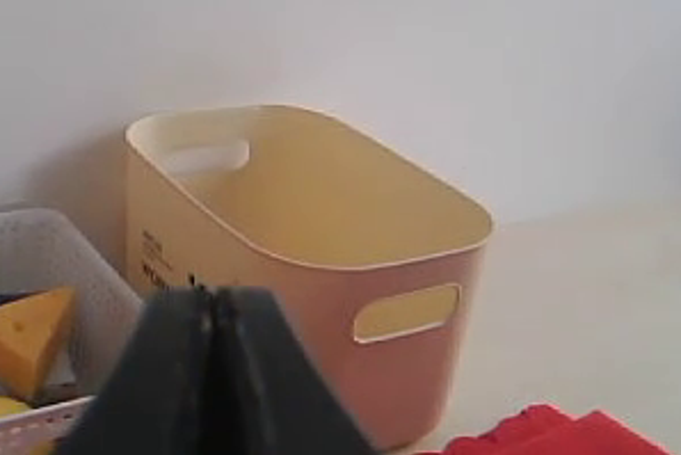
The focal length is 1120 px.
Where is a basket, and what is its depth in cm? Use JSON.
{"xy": [282, 200], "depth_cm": 87.5}
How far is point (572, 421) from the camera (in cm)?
73.4
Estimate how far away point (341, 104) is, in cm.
89.7
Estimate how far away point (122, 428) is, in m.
0.086
